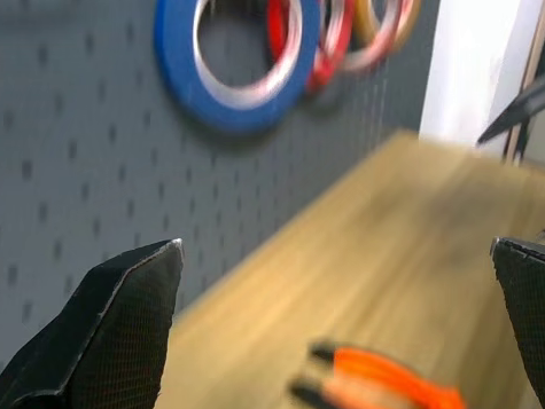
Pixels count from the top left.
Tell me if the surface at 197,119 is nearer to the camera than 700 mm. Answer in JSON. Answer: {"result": true}
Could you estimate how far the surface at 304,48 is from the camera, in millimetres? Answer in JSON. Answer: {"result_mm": 300}
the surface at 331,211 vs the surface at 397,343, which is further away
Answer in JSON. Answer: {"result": "surface at 331,211"}
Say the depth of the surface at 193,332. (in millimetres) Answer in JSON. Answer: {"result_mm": 330}
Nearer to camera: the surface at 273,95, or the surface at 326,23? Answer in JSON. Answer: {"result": "surface at 273,95"}
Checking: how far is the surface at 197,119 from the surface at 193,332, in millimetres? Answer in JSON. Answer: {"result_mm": 152}
